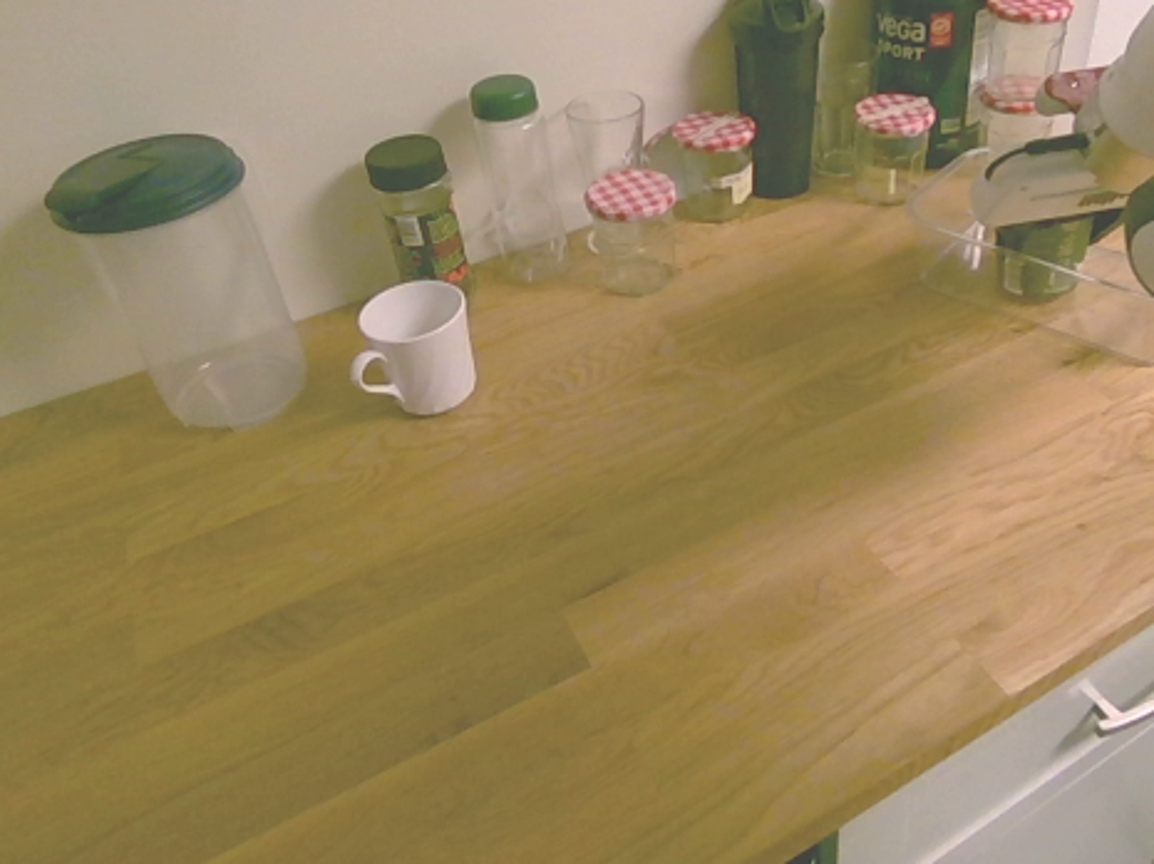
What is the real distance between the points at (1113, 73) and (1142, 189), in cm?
12.4
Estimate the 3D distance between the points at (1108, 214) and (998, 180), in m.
0.159
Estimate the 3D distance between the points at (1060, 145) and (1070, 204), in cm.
7.4
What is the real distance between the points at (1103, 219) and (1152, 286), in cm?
26.3
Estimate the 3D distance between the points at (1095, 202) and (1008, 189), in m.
0.091
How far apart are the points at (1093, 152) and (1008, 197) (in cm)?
6.4
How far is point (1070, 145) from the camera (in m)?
0.680
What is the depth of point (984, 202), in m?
0.729
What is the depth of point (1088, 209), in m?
0.753
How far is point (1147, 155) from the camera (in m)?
0.640
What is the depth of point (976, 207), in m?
0.741
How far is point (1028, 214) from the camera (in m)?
0.740
